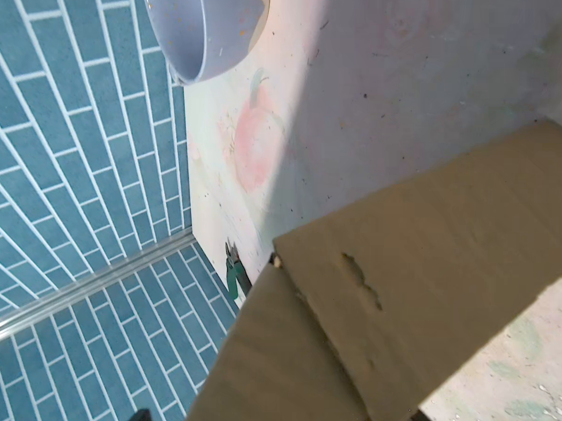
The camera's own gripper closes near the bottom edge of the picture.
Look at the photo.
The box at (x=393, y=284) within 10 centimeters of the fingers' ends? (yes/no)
yes
